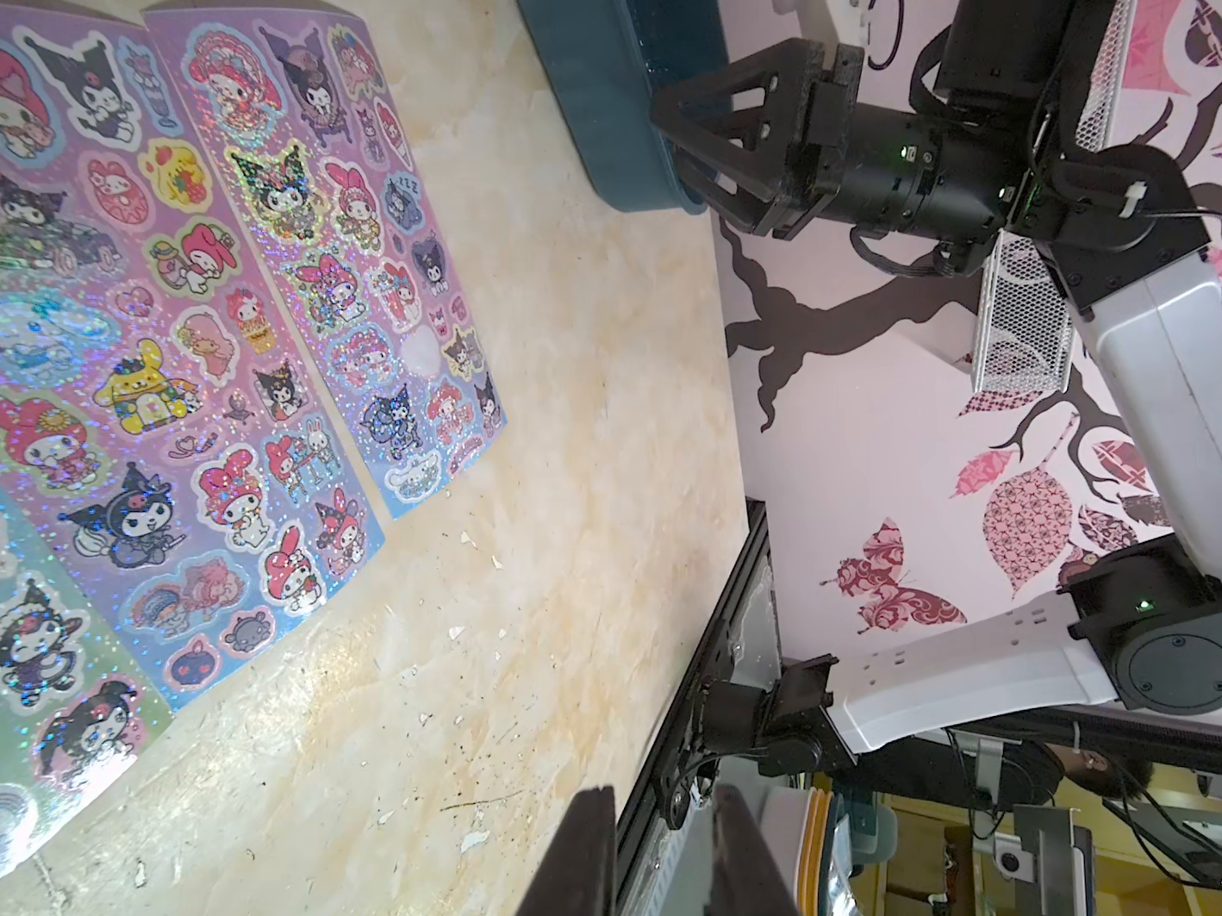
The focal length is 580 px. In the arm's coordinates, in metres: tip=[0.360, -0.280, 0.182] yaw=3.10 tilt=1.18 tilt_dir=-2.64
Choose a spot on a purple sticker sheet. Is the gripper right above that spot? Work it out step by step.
Purple sticker sheet: pixel (280, 84)
Going straight down, the gripper lands at: (137, 695)
Error right in the image: about 0.031 m
Error up in the image: about 0.185 m
Image right, in the arm's axes = (cos(yaw), sin(yaw)) = (cos(3.10), sin(3.10)) = (-0.999, 0.042)
Image up, in the arm's axes = (-sin(yaw), cos(yaw)) = (-0.042, -0.999)
Move = error right * image right + error up * image up = 0.031 * (-0.999, 0.042) + 0.185 * (-0.042, -0.999) = (-0.039, -0.184) m
Goal = tip + move = (0.360, -0.280) + (-0.039, -0.184) = (0.321, -0.464) m
Distance to move = sqrt((-0.039)^2 + (-0.184)^2) = 0.188 m
Lined up (within 0.02 m)? 0.188 >= 0.02, so no
